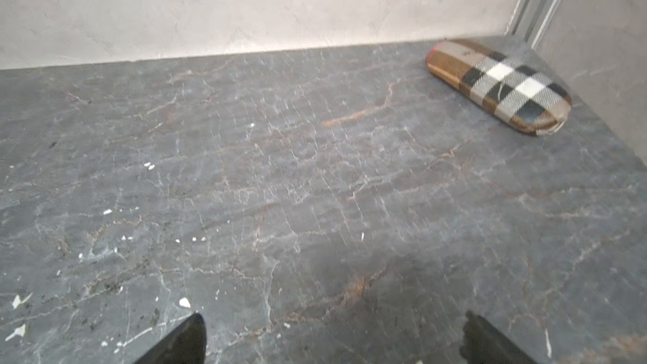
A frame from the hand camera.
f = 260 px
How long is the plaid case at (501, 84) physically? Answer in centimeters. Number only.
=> 15.8
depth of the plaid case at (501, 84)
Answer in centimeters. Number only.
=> 26.2
